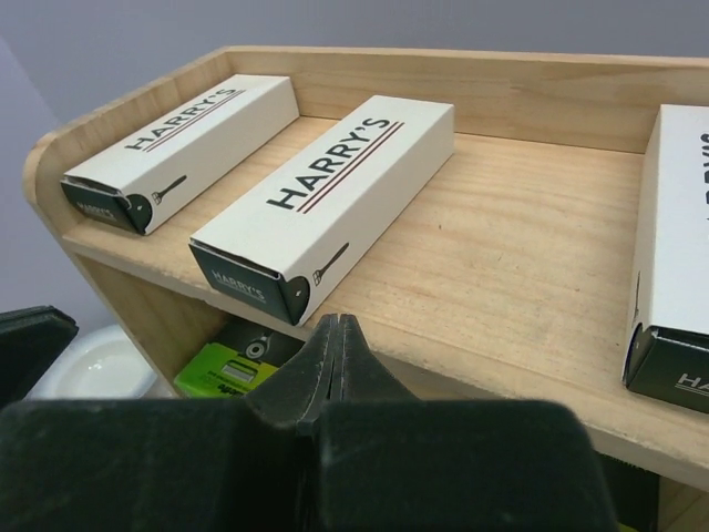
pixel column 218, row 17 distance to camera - 0.451 m
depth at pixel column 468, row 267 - 0.206 m
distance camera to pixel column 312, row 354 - 0.106 m
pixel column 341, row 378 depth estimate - 0.090 m
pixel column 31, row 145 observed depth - 0.661 m
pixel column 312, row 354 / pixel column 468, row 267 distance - 0.120 m
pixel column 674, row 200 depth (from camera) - 0.171 m
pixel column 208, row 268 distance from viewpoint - 0.197 m
